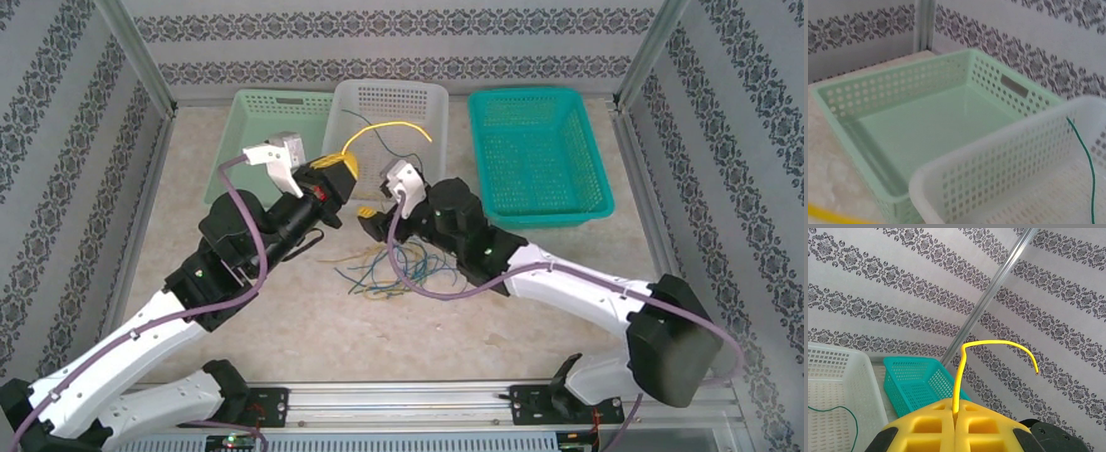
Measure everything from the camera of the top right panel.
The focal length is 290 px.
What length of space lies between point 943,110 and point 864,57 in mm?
291

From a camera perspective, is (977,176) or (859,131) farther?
(859,131)

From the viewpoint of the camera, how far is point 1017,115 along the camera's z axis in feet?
1.82

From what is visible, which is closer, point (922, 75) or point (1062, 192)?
point (1062, 192)

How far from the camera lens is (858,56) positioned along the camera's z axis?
0.71 metres

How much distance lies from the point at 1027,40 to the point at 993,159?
0.33m

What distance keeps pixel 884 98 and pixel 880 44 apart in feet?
0.88

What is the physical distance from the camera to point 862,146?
45.3 centimetres

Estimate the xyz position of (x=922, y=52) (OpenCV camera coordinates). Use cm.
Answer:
(-9.0, -15.1, 75.9)

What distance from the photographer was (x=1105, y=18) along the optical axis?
0.49m

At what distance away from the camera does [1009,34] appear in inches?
24.83

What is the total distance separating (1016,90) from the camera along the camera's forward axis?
54.7 centimetres

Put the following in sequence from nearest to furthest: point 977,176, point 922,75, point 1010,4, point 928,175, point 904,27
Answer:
point 928,175 → point 977,176 → point 922,75 → point 1010,4 → point 904,27

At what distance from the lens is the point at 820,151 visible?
435 millimetres

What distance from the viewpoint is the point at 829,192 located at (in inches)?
14.83

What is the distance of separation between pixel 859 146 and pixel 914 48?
0.44 meters

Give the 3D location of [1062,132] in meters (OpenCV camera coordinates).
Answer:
(0.154, 0.031, 0.435)

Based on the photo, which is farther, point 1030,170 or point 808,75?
point 808,75

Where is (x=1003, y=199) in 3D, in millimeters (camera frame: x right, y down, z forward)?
(63, 120, 393)

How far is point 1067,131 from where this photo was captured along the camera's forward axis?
0.44 meters

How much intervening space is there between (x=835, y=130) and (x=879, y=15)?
1.387 ft

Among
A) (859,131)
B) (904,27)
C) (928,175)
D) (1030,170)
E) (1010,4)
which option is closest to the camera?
(928,175)

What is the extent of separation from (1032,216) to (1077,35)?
1.077ft
